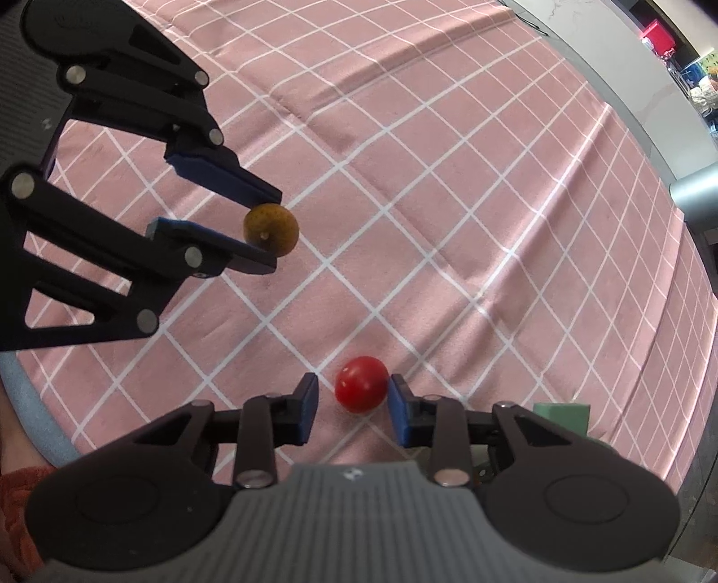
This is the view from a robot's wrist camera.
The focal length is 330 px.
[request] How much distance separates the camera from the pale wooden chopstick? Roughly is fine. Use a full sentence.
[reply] This photo doesn't show any pale wooden chopstick.
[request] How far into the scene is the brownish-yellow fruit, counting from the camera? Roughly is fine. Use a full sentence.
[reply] The brownish-yellow fruit is at a depth of 12cm.
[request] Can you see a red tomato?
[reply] Yes
